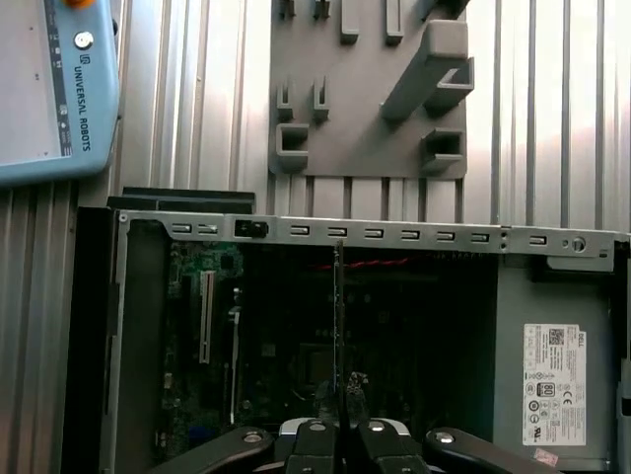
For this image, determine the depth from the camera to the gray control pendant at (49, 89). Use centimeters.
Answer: Maybe 36.1 cm.
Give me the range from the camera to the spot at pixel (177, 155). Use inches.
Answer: It's about 15.7 in away.
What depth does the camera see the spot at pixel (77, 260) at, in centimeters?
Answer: Close to 22.2 cm.
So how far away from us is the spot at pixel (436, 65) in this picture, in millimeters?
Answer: I'd estimate 282 mm.
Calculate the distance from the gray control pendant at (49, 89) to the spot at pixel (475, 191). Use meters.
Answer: Estimated: 0.431 m.
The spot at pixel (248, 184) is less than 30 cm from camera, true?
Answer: no
